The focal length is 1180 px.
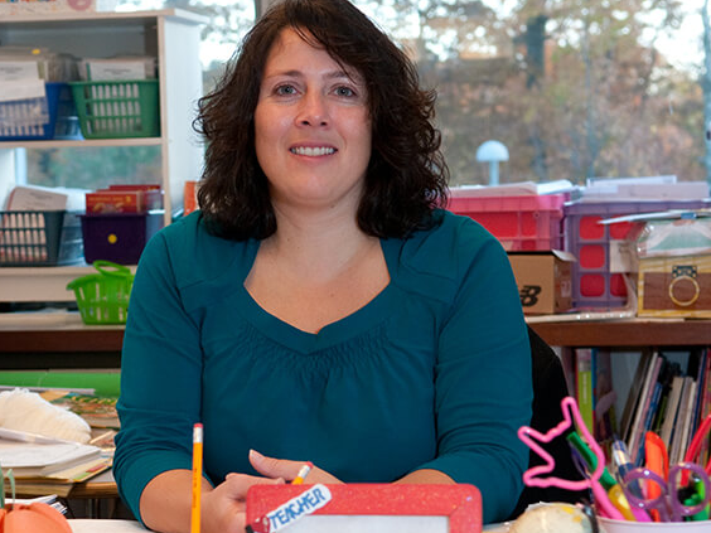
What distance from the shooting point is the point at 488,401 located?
4.60 feet

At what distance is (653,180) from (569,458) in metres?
1.63

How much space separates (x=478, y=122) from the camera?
3392 millimetres

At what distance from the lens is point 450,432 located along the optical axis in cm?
142

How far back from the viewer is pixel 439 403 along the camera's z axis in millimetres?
1453

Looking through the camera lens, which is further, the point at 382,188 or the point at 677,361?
the point at 677,361

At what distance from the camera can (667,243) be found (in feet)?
9.01

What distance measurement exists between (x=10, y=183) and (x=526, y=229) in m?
1.46

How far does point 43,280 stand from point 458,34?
1.34 metres

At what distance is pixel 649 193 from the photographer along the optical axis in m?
2.94

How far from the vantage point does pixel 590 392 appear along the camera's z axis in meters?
2.83

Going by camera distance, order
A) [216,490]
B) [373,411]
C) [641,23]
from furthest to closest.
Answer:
1. [641,23]
2. [373,411]
3. [216,490]

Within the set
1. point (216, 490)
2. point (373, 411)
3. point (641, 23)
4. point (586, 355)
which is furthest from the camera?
point (641, 23)

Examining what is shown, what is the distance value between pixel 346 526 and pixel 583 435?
216 mm

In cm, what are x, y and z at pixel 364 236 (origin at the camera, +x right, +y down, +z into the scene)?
(1, -4, 157)

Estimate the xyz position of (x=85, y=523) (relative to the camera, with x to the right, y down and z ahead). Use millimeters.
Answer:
(-297, 283, 1284)

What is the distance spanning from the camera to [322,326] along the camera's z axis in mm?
1474

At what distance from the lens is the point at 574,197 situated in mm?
3110

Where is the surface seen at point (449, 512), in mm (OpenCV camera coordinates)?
(70, 184, 887)

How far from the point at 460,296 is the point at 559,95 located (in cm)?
198

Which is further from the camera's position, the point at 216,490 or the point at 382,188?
the point at 382,188

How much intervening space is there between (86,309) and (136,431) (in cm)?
152

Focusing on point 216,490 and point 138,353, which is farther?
point 138,353
